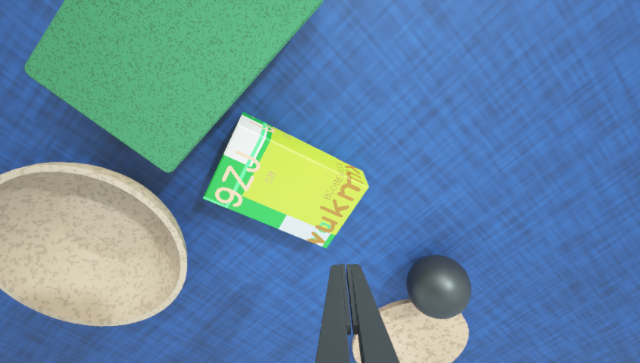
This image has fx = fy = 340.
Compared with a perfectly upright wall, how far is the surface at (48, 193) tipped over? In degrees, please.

About 44°

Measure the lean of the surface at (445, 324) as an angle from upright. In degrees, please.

About 90°

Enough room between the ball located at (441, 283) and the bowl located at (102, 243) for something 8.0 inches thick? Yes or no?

No

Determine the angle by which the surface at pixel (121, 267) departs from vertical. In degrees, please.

About 46°

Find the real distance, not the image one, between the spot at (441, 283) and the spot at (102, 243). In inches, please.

About 8.0 inches

